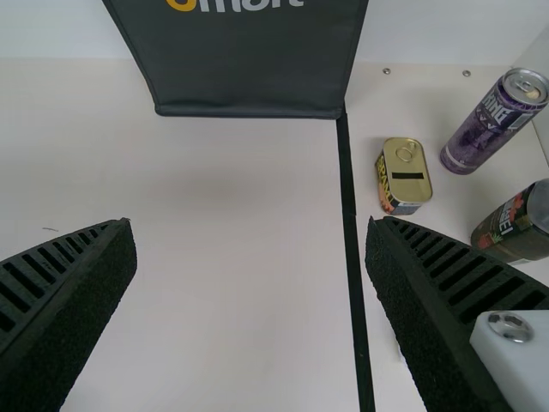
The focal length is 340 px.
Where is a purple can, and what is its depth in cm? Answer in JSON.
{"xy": [519, 94], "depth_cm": 37.2}
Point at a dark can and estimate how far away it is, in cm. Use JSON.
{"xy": [513, 235], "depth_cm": 37.2}
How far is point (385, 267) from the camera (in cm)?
9.7
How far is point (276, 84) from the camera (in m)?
0.479
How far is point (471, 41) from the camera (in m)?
0.556
